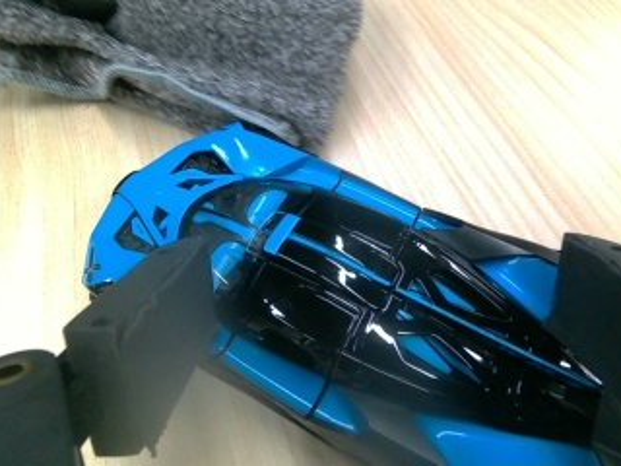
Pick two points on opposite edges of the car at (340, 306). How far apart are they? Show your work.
Physical size ~ 12.4 cm
Endpoints: (105, 211), (596, 410)
Apparent size = sqrt((596 - 105)**2 + (410 - 211)**2) = 530 px
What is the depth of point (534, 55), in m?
0.18
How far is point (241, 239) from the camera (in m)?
0.10
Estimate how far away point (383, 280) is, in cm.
9.5
